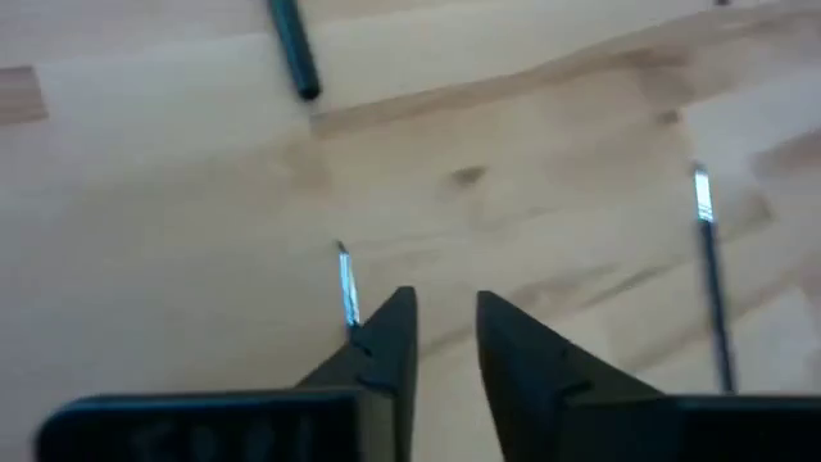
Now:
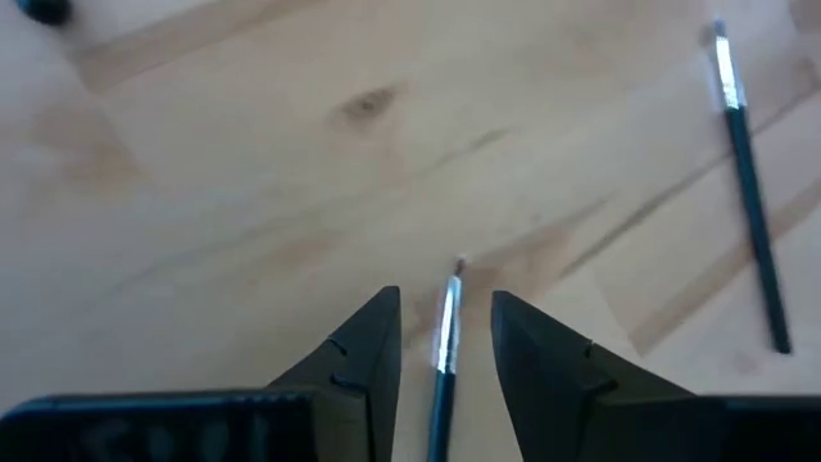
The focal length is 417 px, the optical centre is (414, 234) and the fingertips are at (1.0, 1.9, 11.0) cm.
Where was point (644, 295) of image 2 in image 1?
[633, 337]
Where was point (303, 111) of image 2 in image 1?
[428, 172]
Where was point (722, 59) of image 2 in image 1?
[700, 187]
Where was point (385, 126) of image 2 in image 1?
[475, 190]
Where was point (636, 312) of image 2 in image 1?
[629, 346]
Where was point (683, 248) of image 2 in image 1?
[662, 311]
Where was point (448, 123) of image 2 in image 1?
[514, 196]
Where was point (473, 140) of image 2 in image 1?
[529, 210]
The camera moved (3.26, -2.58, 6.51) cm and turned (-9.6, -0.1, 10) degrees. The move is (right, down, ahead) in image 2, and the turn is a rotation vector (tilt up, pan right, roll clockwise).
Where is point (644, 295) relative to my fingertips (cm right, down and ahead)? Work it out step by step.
Same point in image 1: (633, 337)
Lens distortion: small
Without the rotation = (633, 337) rotated by (9.6, 0.1, -10) degrees = (638, 227)
Parallax in y = 227 − 295 = -68 px
Pixels from centre = 227 − 234 = -7 px
Depth = (focal length × move down − pixels from centre × move ahead) ÷ parallax = (417 × (-2.58) − (-7) × 6.51) ÷ (-68) = (-1075.86 − (-45.57)) ÷ (-68) = -1030.29 ÷ (-68) = 15.2 cm
Right of the camera = (x − centre x) × depth ÷ focal length = (644 − 414) × 15.2 ÷ 417 = 8.4 cm
Down from the camera = (y − centre y) × depth ÷ focal length = (295 − 234) × 15.2 ÷ 417 = 2.2 cm
From the fingertips = (right, down, depth) − fingertips = (8.4, 2.2, 15.2) − (1.0, 1.9, 11.0) = (7.4, 0.3, 4.2) cm
Between the fingers? no
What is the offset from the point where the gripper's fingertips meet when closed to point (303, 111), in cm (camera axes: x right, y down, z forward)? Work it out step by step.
Same point in image 1: (428, 172)
Lens distortion: small
Without the rotation = (428, 172) rotated by (9.6, 0.1, -10) degrees = (412, 97)
Parallax in x = 412 − 303 = 109 px
Pixels from centre = 412 − 414 = -2 px
Depth = (focal length × move right − pixels from centre × move ahead) ÷ parallax = (417 × 3.26 − (-2) × 6.51) ÷ 109 = (1359.42 − (-13.02)) ÷ 109 = 1372.44 ÷ 109 = 12.6 cm
Right of the camera = (x − centre x) × depth ÷ focal length = (303 − 414) × 12.6 ÷ 417 = -3.4 cm
Down from the camera = (y − centre y) × depth ÷ focal length = (111 − 234) × 12.6 ÷ 417 = -3.7 cm
From the fingertips = (right, down, depth) − fingertips = (-3.4, -3.7, 12.6) − (1.0, 1.9, 11.0) = (-4.4, -5.6, 1.6) cm
Between the fingers? no
